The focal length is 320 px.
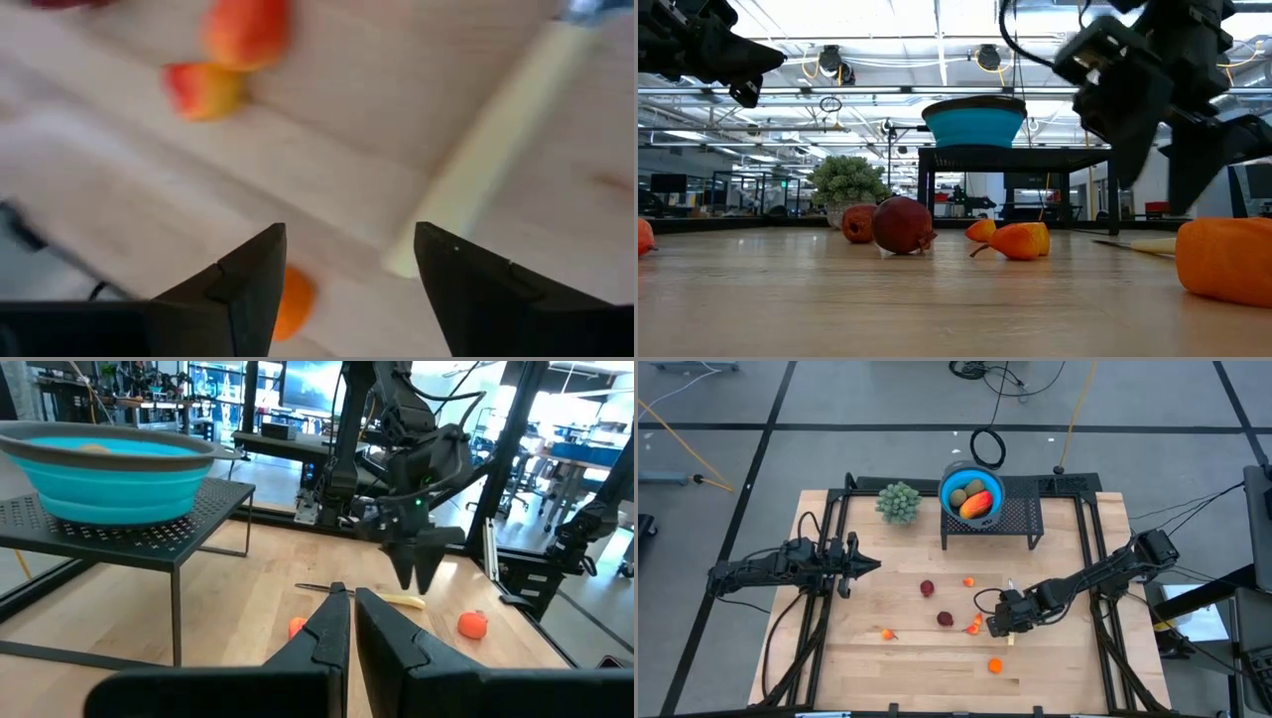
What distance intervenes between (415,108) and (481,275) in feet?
0.240

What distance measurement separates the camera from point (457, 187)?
0.399 ft

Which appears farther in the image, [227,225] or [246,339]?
[227,225]

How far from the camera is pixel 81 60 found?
7.47 inches

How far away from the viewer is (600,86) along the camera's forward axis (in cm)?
9.8

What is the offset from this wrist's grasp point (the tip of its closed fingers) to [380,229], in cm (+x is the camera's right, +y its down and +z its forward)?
(2.0, 0.5, 4.5)

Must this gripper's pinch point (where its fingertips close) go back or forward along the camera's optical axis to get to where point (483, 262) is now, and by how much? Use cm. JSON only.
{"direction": "back", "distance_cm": 3.5}

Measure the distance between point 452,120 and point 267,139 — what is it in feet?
0.277

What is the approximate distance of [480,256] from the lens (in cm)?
7.8

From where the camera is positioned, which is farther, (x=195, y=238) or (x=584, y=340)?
(x=195, y=238)

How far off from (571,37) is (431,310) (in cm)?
13.1

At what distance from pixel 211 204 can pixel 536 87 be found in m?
0.172

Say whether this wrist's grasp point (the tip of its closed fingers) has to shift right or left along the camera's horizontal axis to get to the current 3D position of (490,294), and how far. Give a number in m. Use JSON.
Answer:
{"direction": "right", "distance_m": 0.025}

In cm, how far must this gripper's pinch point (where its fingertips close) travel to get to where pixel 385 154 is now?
4.4

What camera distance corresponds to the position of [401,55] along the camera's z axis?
0.118 meters

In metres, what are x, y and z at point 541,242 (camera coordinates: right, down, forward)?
(0.089, 0.024, 0.127)

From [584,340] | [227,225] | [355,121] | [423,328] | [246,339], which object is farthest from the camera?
[227,225]

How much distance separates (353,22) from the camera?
119 millimetres

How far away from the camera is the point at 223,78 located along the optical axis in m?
0.138

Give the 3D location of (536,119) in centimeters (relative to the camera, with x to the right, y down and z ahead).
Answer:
(7.5, -2.1, 10.9)

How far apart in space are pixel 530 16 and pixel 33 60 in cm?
27.8

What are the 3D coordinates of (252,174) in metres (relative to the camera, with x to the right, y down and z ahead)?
(-0.036, -0.004, 0.173)

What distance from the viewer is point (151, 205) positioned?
8.84 inches

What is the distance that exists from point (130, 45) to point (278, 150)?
0.326 ft

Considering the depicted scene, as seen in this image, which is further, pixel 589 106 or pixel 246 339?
pixel 589 106

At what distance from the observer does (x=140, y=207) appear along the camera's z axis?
9.12 inches

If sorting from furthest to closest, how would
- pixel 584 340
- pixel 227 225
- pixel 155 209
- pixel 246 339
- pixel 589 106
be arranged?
pixel 155 209, pixel 227 225, pixel 589 106, pixel 246 339, pixel 584 340
